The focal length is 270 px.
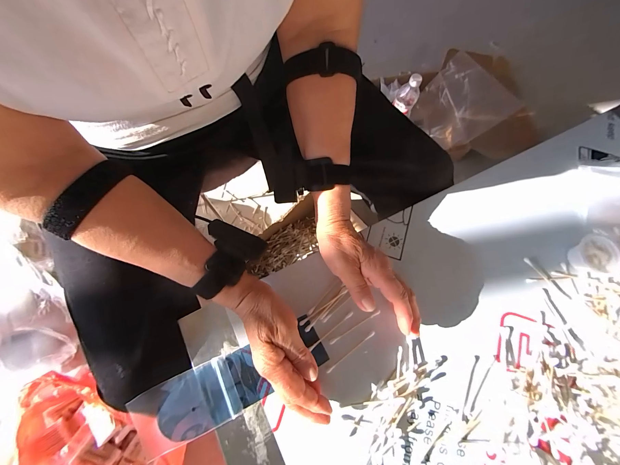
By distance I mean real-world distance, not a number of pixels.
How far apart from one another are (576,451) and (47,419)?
91.6cm

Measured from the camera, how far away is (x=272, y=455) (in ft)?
0.955

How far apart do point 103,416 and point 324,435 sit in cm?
57.8

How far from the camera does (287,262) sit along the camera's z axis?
709mm

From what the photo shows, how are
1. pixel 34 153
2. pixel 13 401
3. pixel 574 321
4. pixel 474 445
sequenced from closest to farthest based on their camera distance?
pixel 34 153
pixel 474 445
pixel 574 321
pixel 13 401

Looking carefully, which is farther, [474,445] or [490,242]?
[490,242]

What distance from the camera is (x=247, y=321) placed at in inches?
10.53

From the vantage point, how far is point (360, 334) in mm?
327

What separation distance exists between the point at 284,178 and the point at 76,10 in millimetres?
218

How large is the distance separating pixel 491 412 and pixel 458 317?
10.4 centimetres

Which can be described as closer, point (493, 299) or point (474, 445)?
point (474, 445)

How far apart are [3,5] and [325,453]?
1.364 feet

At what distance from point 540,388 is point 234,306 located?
0.347 m

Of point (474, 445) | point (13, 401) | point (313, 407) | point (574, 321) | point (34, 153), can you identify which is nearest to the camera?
point (34, 153)

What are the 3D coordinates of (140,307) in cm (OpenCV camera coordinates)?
(-19.4, 8.6, 30.6)

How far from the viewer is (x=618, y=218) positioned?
36.5cm

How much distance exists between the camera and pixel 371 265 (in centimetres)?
27.7

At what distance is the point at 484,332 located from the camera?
33.0cm

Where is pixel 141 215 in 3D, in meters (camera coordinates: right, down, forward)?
(-0.150, -0.015, 0.237)

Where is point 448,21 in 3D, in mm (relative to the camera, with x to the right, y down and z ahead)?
(664, -1009, 1279)

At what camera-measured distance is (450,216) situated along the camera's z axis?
0.374 meters

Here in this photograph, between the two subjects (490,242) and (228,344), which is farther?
(490,242)

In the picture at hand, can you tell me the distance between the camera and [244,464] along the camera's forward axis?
288 mm
